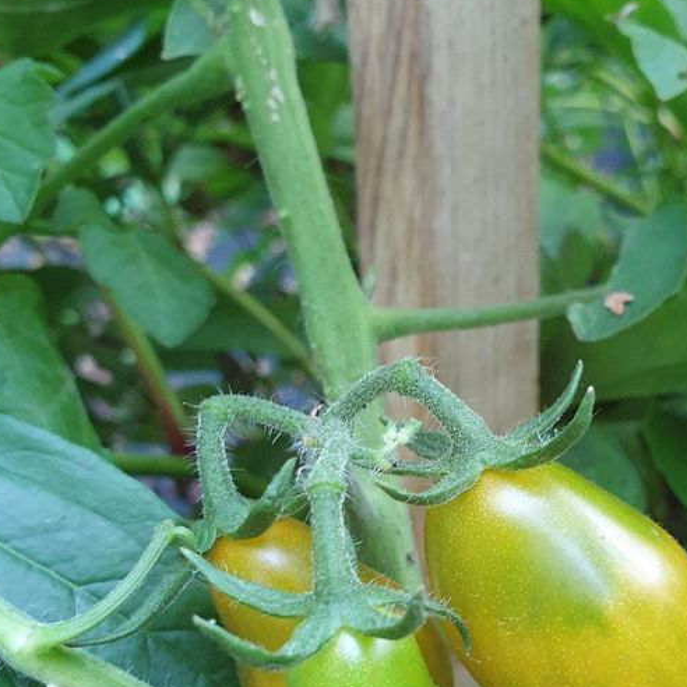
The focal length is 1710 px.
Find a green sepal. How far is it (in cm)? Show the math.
Pixel: (272, 658)
Edge pixels: (200, 630), (331, 638)
Size in pixels = sqrt((331 - 200)^2 + (638 - 630)^2) = 131 px
Real size: about 1.7 cm
Depth = focal length * real size / size in pixels = 1710 * 1.7 / 131 = 22.2 cm
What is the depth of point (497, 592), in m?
0.242
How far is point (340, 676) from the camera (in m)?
0.230
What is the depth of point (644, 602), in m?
0.238
